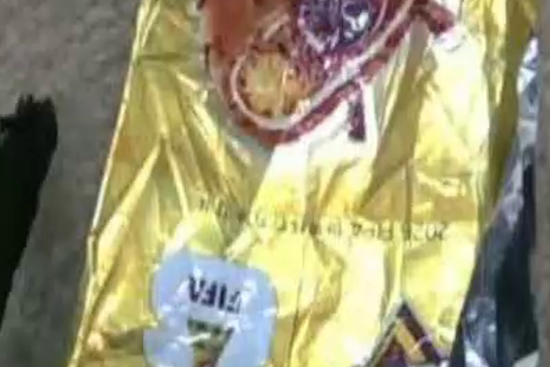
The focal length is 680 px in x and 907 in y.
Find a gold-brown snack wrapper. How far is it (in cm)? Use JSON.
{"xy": [306, 296], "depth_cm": 10.7}
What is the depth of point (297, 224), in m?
0.111
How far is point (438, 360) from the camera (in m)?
0.105
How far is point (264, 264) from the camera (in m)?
0.109
